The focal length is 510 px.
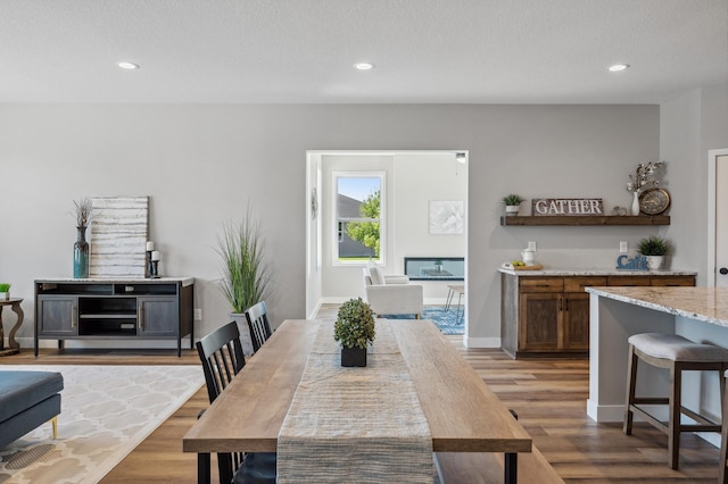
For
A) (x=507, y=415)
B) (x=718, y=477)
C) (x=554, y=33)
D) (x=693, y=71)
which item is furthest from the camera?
(x=693, y=71)

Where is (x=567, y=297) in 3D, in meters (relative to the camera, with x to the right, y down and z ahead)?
(2.01, 0.55, 5.00)

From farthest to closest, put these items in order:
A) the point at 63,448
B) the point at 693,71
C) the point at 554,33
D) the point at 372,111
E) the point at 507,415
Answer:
the point at 372,111 → the point at 693,71 → the point at 554,33 → the point at 63,448 → the point at 507,415

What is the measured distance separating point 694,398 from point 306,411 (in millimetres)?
2734

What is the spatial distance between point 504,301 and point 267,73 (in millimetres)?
3315

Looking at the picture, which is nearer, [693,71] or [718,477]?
[718,477]

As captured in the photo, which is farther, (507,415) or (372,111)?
(372,111)

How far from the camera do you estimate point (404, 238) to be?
923 centimetres

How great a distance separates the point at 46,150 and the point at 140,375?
9.22 ft

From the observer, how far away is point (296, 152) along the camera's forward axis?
5.48 meters

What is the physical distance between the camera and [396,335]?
8.38 feet

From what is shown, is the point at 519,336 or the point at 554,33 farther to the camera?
the point at 519,336

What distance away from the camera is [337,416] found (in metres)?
1.42

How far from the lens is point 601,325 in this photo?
10.9ft

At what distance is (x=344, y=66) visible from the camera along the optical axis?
13.8 ft

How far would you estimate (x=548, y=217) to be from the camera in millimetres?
5422

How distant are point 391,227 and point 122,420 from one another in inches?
252

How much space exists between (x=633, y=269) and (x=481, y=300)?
5.27 ft

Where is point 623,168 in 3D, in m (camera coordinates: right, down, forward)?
(2.84, -0.80, 5.52)

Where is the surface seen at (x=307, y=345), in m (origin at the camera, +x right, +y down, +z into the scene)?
(-0.26, 0.48, 2.33)

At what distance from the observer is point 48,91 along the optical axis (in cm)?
497

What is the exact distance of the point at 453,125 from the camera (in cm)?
550

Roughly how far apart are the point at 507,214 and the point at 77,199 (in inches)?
183
